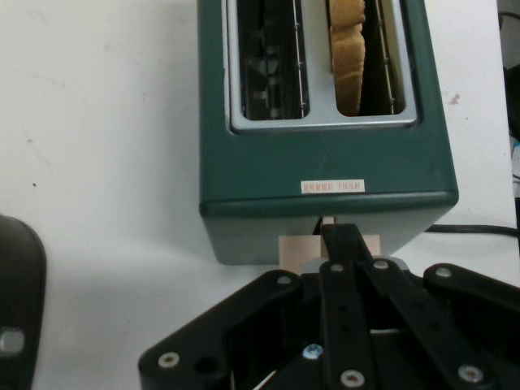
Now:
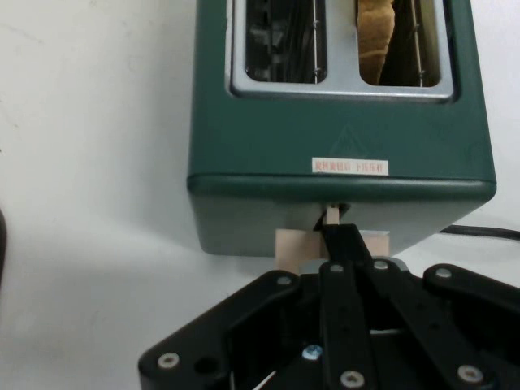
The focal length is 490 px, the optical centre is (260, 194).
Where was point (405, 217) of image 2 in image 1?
[387, 224]
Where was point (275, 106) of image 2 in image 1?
[268, 140]
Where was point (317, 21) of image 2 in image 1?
[300, 63]
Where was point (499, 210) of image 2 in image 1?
[485, 209]
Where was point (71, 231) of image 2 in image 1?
[101, 252]
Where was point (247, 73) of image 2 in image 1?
[243, 113]
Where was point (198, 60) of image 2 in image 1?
[202, 106]
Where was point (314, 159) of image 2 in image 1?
[302, 182]
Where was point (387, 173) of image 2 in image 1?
[363, 190]
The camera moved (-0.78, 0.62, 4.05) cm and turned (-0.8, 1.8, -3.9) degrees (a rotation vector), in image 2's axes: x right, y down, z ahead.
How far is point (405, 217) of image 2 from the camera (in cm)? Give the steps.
Match in image 1: (387, 224)
Lens distortion: small
Corrected for the turn = (387, 224) rotated by (0.8, -1.8, 3.9) degrees = (369, 225)
Shift in x = 369 − 405 = -36 px
Pixels from centre = 369 − 260 = 109 px
Depth = (focal length × move right − pixels from centre × move ahead) / shift = (490 × (-0.78) − 109 × 4.05) / (-36) = (-382.2 − 441.45) / (-36) = -823.65 / (-36) = 22.9 cm
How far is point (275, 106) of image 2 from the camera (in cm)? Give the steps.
Match in image 1: (268, 140)
Lens distortion: small
Corrected for the turn = (268, 140) rotated by (0.8, -1.8, 3.9) degrees = (257, 133)
Shift in y = 133 − 106 = 27 px
Pixels from centre = 133 − 194 = -61 px
Depth = (focal length × move down − pixels from centre × move ahead) / shift = (490 × 0.62 − (-61) × 4.05) / 27 = (303.8 − (-247.05)) / 27 = 550.85 / 27 = 20.4 cm
